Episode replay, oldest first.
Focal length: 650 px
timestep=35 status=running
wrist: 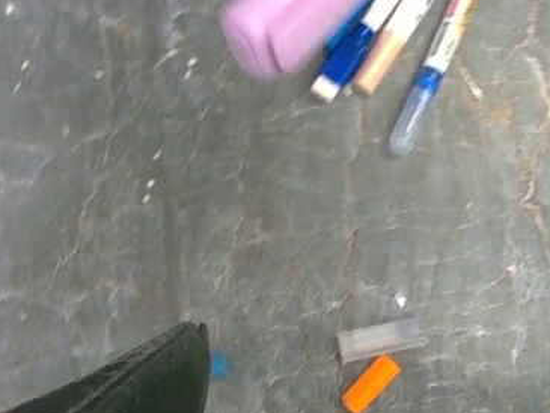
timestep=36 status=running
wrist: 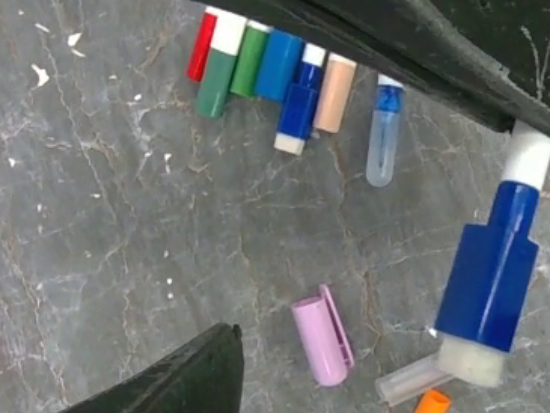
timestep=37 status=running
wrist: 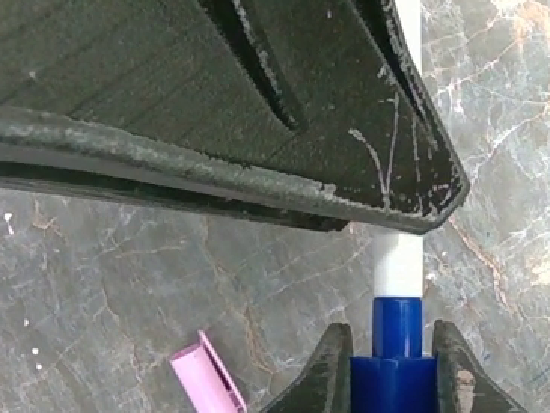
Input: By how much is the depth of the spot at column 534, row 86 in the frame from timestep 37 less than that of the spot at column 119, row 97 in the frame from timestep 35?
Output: 0.081 meters
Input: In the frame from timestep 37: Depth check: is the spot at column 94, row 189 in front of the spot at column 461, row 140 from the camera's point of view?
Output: yep
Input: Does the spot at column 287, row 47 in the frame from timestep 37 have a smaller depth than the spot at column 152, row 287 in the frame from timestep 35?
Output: yep
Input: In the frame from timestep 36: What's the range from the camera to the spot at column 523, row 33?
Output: about 0.112 meters
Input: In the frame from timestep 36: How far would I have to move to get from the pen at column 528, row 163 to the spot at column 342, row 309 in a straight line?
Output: about 0.192 meters
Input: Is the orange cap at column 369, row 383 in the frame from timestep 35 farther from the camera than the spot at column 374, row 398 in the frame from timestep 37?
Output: yep
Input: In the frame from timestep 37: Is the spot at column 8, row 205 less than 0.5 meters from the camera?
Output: yep
